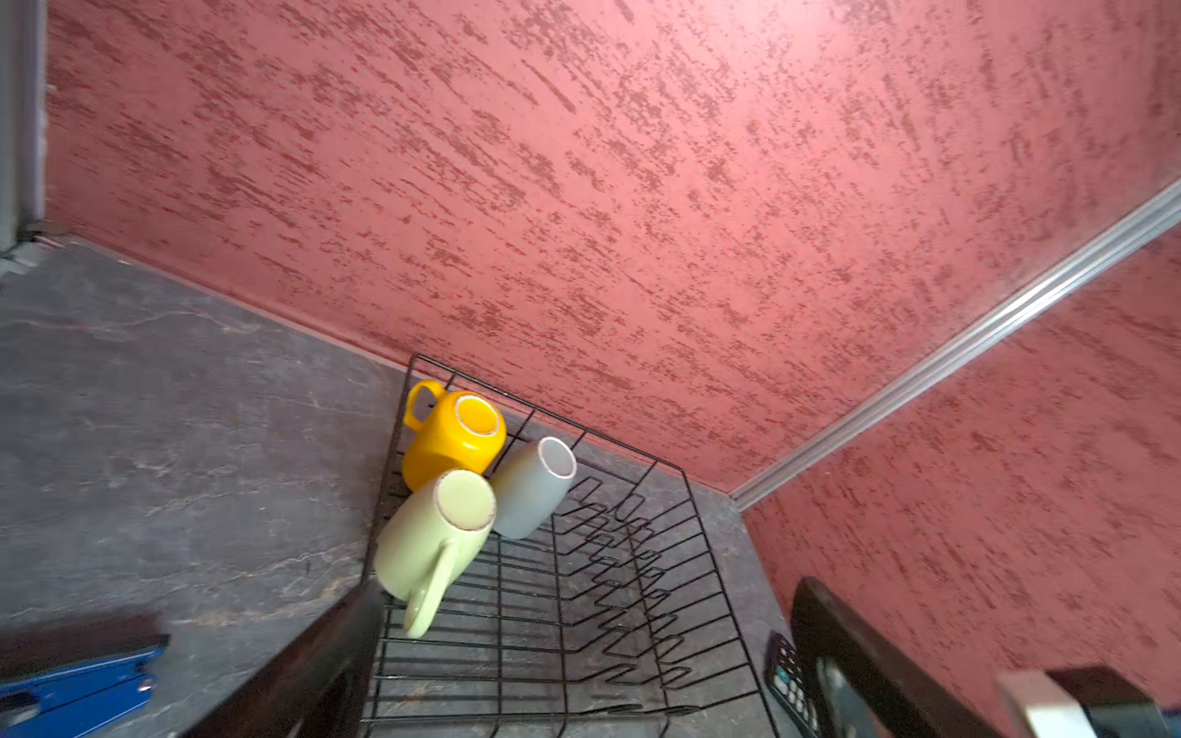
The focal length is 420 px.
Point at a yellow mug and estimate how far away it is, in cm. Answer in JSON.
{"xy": [451, 440], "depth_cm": 40.8}
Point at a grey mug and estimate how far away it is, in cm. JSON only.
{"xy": [531, 489], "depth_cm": 45.1}
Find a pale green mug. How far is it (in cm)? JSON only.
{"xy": [434, 543], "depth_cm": 33.7}
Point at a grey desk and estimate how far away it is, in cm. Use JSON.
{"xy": [160, 416], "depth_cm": 36.4}
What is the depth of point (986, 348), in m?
0.755
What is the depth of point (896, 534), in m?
0.766
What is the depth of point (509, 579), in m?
0.481
